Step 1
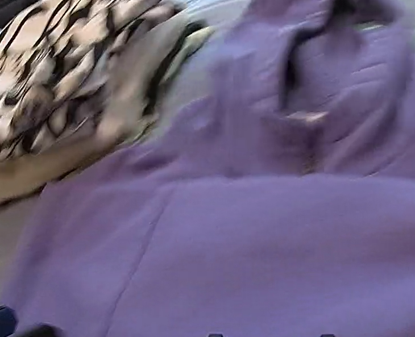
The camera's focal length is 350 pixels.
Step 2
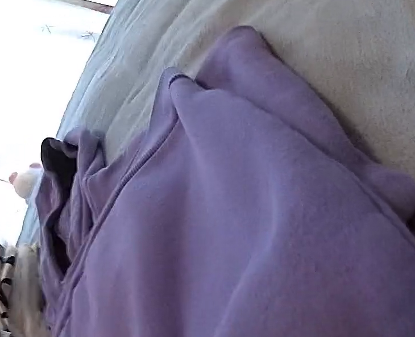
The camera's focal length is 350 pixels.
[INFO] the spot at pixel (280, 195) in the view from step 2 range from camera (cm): 8.9
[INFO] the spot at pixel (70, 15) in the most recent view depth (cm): 102.4
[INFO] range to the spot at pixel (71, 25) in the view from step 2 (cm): 105.1
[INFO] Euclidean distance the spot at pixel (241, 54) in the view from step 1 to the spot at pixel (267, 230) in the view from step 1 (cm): 18.2
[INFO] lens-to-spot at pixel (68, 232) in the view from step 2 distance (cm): 38.5
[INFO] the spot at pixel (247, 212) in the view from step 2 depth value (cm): 10.9
